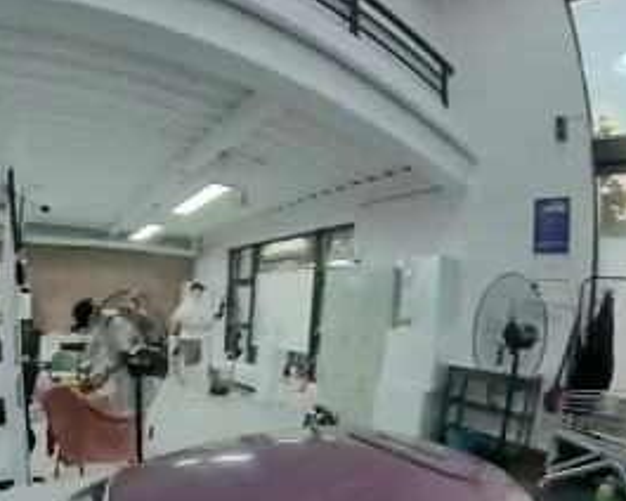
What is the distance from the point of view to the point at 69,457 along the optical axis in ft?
5.79

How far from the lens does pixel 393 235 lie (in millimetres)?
3932

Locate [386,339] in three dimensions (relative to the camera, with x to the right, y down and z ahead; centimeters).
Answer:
(67.9, 78.2, 318.7)

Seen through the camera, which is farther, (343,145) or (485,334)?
(343,145)

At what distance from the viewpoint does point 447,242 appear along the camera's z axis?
3.43 metres

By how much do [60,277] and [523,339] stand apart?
591.8 cm

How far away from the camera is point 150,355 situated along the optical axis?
6.107 ft

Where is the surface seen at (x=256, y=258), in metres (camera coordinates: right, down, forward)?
(-0.911, 0.116, 5.846)

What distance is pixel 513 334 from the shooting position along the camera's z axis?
2.14 metres

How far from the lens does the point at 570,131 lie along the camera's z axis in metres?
2.80

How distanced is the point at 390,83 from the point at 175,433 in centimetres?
366.5

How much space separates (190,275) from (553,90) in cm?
545.3

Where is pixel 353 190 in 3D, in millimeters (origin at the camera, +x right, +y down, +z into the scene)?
(476, -723, 4435)

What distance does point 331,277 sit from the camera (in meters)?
3.90

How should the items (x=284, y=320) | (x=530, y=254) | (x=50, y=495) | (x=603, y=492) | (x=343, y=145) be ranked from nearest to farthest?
(x=50, y=495)
(x=603, y=492)
(x=530, y=254)
(x=343, y=145)
(x=284, y=320)

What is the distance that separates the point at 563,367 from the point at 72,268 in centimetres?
626.0

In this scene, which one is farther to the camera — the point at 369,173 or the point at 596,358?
the point at 369,173

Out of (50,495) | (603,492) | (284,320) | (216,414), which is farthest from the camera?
(284,320)

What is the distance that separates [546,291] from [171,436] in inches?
147.70

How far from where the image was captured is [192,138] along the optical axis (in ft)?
10.90

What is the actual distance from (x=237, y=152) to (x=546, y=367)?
338.6cm

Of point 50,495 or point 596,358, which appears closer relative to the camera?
point 50,495

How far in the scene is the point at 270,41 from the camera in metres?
2.01
